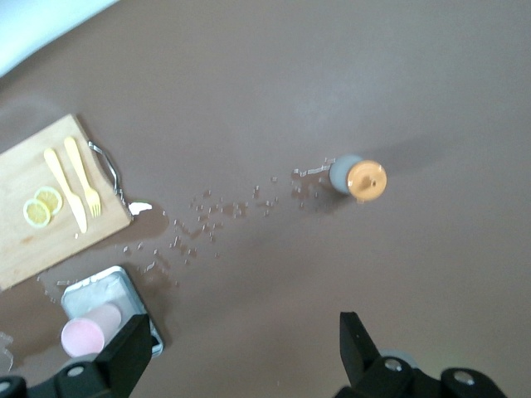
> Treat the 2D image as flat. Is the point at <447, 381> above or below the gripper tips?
below
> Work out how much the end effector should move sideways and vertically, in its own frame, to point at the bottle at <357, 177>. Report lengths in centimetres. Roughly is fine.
right by 14 centimetres / up by 6 centimetres
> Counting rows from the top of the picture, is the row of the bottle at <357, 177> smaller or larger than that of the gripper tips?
smaller
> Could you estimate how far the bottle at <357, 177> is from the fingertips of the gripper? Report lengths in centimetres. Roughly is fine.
approximately 32 centimetres
